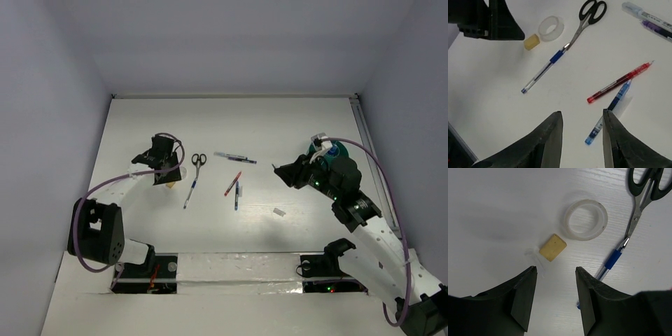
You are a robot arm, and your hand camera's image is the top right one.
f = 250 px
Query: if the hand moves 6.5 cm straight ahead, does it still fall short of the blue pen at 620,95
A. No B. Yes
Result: B. Yes
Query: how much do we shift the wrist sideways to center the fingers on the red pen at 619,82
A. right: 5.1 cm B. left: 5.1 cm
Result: A. right: 5.1 cm
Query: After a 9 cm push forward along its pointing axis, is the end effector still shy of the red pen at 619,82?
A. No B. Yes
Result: B. Yes
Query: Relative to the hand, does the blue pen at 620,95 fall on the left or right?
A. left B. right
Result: B. right
